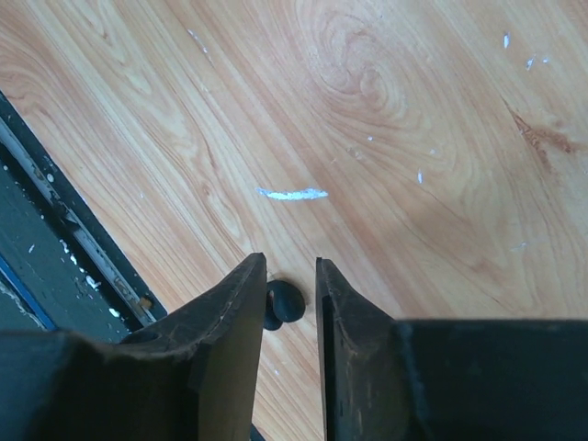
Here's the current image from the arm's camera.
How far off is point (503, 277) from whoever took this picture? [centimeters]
It's roughly 15.3cm from the lens.
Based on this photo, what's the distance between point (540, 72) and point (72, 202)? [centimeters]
About 25.1cm.
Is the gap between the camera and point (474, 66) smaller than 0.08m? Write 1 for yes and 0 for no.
0
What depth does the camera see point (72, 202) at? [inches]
Estimated at 9.6in.
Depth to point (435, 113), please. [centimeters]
Its depth is about 14.4cm.
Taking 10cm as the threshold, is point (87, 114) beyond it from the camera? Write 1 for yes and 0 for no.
1
